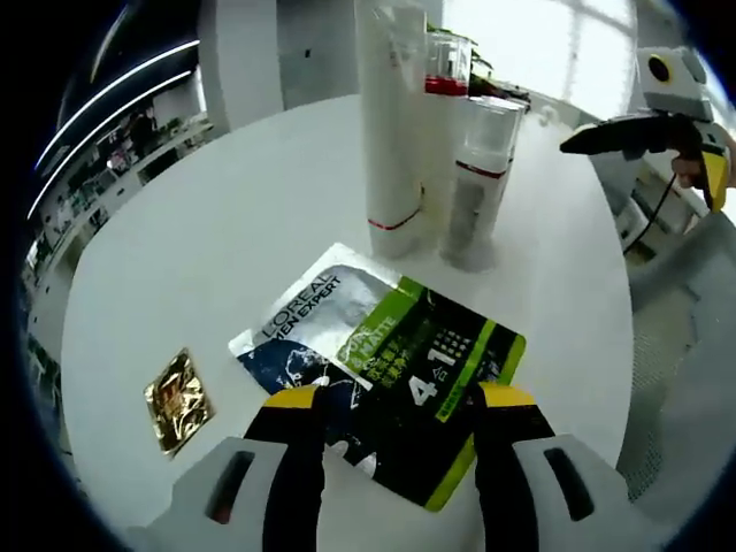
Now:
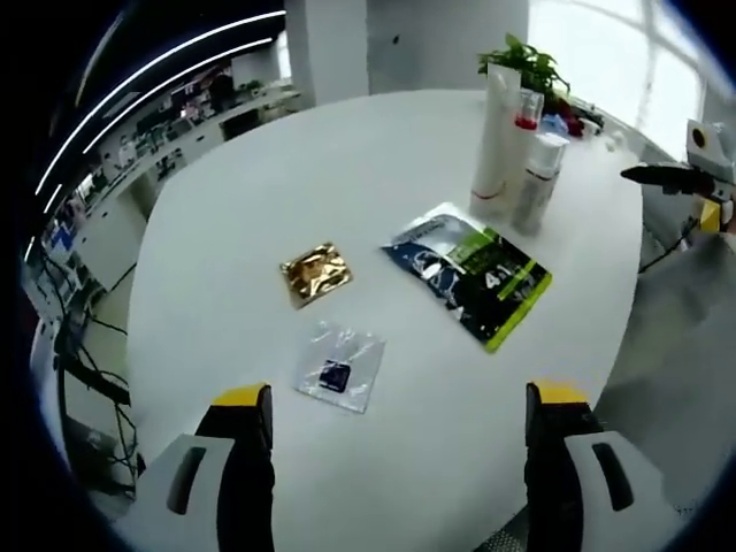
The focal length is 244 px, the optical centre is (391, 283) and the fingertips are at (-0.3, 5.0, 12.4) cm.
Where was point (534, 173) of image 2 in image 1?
[472, 166]
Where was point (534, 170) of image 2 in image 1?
[471, 162]
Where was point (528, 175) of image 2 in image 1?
[462, 171]
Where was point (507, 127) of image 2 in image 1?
[409, 94]
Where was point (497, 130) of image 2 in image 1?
[387, 104]
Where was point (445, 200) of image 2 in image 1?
[337, 241]
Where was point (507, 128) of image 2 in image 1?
[409, 96]
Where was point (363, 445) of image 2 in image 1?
out of view
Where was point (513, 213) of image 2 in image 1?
[444, 238]
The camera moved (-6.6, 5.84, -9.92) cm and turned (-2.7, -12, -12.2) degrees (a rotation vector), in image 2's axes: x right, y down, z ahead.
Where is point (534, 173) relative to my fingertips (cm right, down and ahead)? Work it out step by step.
In image 1: (472, 166)
Lens distortion: too large to triangulate
Estimated depth ≈ 20.0 cm
Right of the camera ≈ 14.6 cm
Down from the camera ≈ -11.3 cm
Offset = (right, down, depth) - fingertips = (14.6, -11.3, 20.0) - (-0.3, 5.0, 12.4) = (14.9, -16.3, 7.6) cm
Between the fingers? no
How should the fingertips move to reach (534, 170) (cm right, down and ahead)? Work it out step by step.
In image 1: (471, 162)
Lens distortion: too large to triangulate
Estimated depth ≈ 19.9 cm
Right of the camera ≈ 14.6 cm
Down from the camera ≈ -11.6 cm
Offset = (right, down, depth) - fingertips = (14.6, -11.6, 19.9) - (-0.3, 5.0, 12.4) = (14.9, -16.6, 7.5) cm
Between the fingers? no
